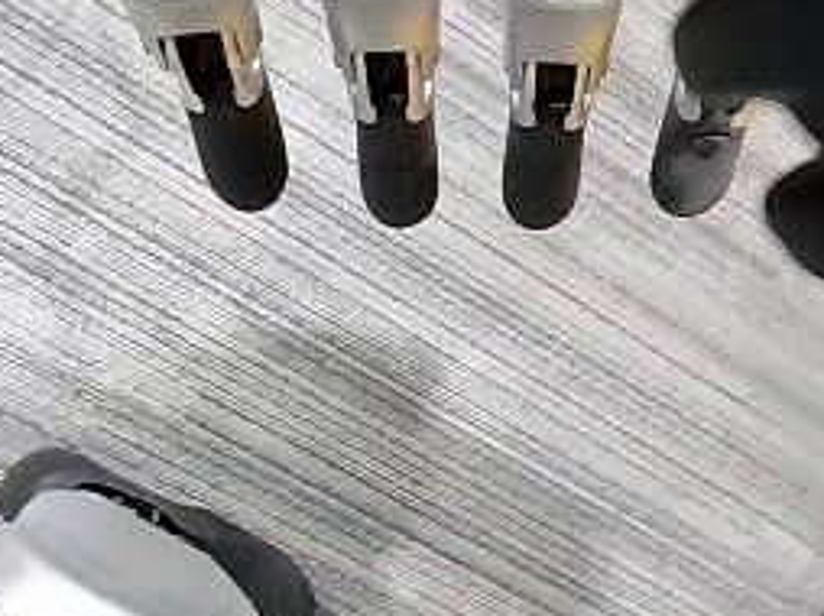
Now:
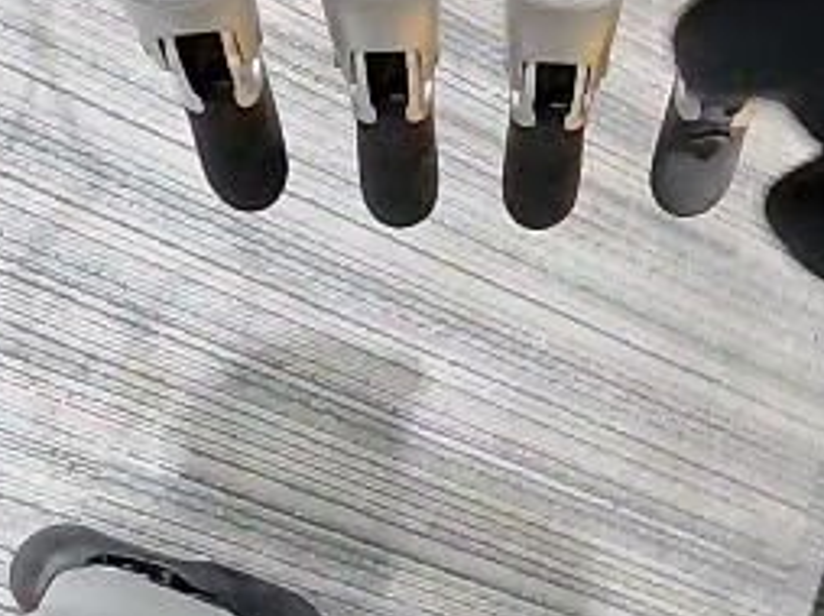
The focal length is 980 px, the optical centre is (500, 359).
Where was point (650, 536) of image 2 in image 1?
[651, 548]
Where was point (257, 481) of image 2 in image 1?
[261, 434]
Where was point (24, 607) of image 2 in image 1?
[4, 523]
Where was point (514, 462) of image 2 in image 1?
[522, 452]
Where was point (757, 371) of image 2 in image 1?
[783, 395]
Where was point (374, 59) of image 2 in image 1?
on the gripper
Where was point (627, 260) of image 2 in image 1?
[662, 265]
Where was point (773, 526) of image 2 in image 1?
[779, 556]
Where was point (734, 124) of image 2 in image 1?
on the gripper
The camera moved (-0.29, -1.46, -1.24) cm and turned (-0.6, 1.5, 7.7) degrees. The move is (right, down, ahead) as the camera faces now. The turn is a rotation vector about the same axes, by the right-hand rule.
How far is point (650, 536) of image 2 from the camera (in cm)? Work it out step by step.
Match in image 1: (651, 548)
Lens distortion: small
Without the rotation = (651, 548) rotated by (0.6, -1.5, -7.7) degrees = (648, 517)
Disparity in y = 517 − 536 = -19 px
Pixels from centre = 517 − 359 = 158 px
Depth = (focal length × move down − pixels from centre × move ahead) / disparity = (980 × (-1.46) − 158 × (-1.24)) / (-19) = (-1430.8 − (-195.92)) / (-19) = -1234.88 / (-19) = 65.0 cm
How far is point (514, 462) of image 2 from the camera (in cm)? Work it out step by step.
Match in image 1: (522, 452)
Lens distortion: small
Without the rotation = (522, 452) rotated by (0.6, -1.5, -7.7) degrees = (508, 440)
Disparity in y = 440 − 462 = -22 px
Pixels from centre = 440 − 359 = 81 px
Depth = (focal length × move down − pixels from centre × move ahead) / disparity = (980 × (-1.46) − 81 × (-1.24)) / (-22) = (-1430.8 − (-100.44)) / (-22) = -1330.36 / (-22) = 60.5 cm
